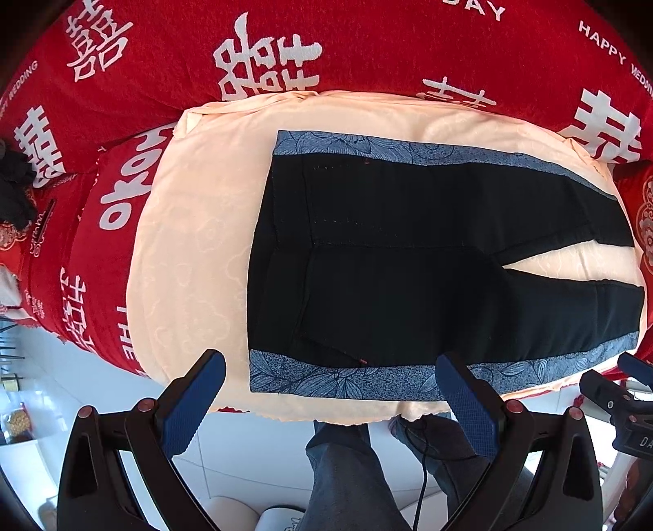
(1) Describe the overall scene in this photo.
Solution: A pair of black trousers with patterned blue-grey side panels is spread out on a peach-coloured padded surface, surrounded by red fabric printed with white characters and English lettering. Black gripper jaws reach in from the bottom of the view. Below, a person's legs in dark trousers can be seen above a pale tiled floor.
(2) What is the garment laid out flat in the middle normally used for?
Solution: Wearing on the legs
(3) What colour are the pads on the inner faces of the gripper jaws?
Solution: The pads are dark blue.
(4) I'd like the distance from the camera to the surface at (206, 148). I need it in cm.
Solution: ~35.3 cm
